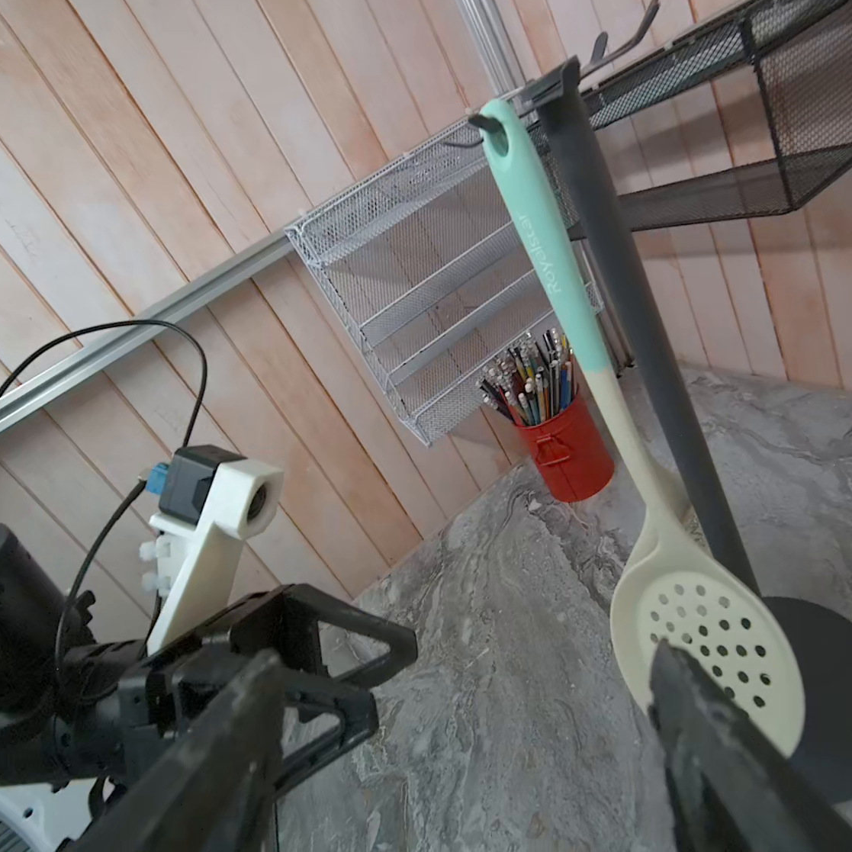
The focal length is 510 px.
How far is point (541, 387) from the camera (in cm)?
57.4
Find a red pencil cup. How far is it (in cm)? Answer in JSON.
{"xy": [567, 449], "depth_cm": 60.4}
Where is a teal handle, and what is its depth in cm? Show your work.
Pixel: (512, 154)
Edge pixels: (490, 101), (597, 370)
Apparent size = √((597 − 490)² + (370 − 101)²) = 289 px
True size ≈ 11.9 cm
Distance = focal length × true size ÷ apparent size = 510 × 11.9 ÷ 289 = 21.0 cm
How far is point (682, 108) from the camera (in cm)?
59.5
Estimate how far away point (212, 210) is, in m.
0.633
